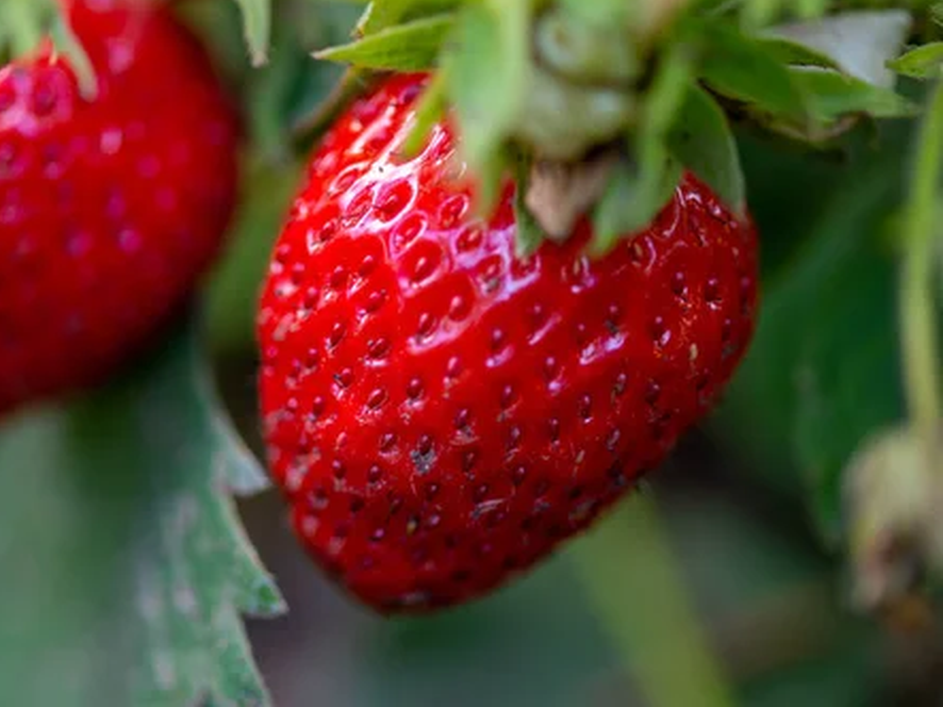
how wide is the ripe red strawberry at (475, 363), more than 1 centimetre?
Yes.
At what distance from the camera does the strawberry stem at (920, 275) appear? Give it in cm. No need to be exact. Don't use digits.
Seventeen centimetres.
How far apart are the ripe red strawberry at (475, 363) and the strawberry stem at (920, 275) in real space, point to point? Give it in cm. No need to be exact. Don't use digits.
Four centimetres.
